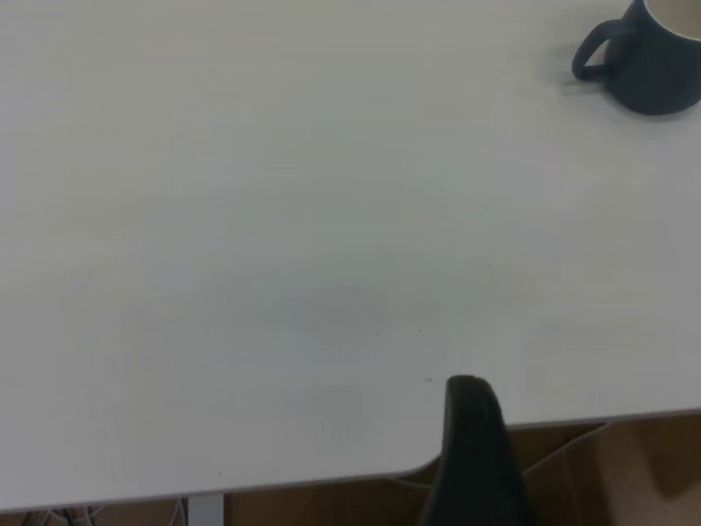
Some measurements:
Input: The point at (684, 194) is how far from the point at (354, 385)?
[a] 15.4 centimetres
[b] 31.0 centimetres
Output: [b]
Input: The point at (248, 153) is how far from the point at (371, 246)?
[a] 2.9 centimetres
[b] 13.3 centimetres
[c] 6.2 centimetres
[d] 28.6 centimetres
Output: [b]
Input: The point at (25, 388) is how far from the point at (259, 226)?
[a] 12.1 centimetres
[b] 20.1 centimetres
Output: [b]
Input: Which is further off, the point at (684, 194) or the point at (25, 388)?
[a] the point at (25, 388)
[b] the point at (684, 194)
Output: [b]
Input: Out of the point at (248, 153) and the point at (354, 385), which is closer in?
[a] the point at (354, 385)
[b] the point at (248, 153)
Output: [a]
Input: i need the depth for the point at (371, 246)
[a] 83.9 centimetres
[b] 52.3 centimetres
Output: [b]
